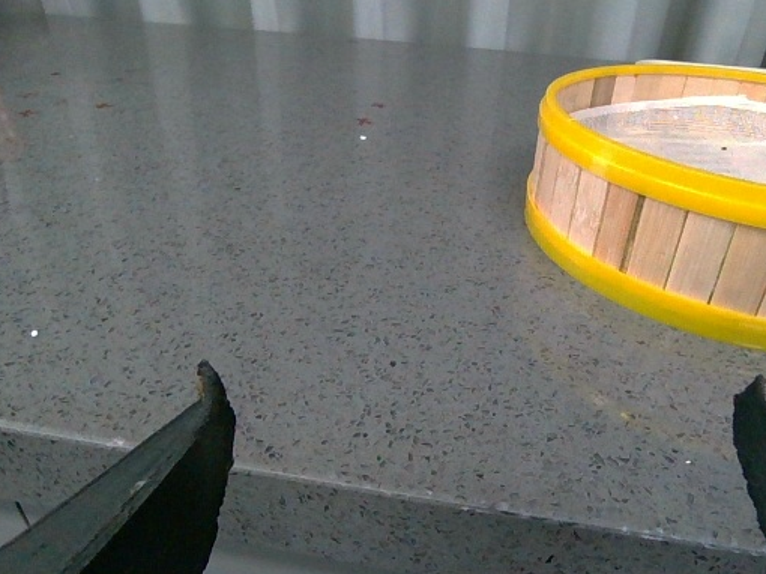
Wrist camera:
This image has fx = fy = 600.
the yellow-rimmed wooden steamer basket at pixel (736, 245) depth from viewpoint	8.9 inches.
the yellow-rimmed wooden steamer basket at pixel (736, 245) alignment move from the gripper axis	Right: 4.3 inches; down: 1.2 inches.
